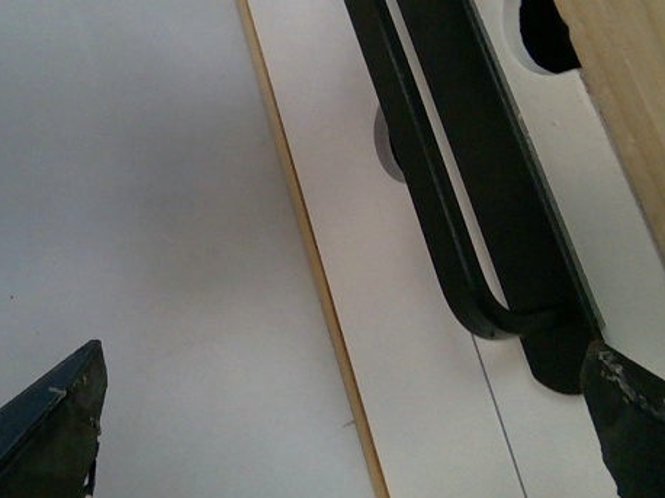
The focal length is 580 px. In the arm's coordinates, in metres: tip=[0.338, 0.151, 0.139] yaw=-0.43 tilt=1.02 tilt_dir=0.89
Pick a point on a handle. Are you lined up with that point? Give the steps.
Handle: at (549, 311)
Spot straight below the gripper: (137, 444)
Offset right in the image ~ 0.086 m
Offset up in the image ~ 0.028 m
Image right, in the arm's axes = (cos(yaw), sin(yaw)) = (cos(-0.43), sin(-0.43)) = (0.909, -0.417)
Image up, in the arm's axes = (-sin(yaw), cos(yaw)) = (0.417, 0.909)
Move = offset right * image right + offset up * image up = 0.086 * (0.909, -0.417) + 0.028 * (0.417, 0.909) = (0.090, -0.010) m
New position = tip + move = (0.338, 0.151) + (0.090, -0.010) = (0.428, 0.141) m
Distance to move = sqrt(0.090**2 + (-0.010)**2) = 0.091 m
Lined up (within 0.02 m)? 0.091 >= 0.02, so no
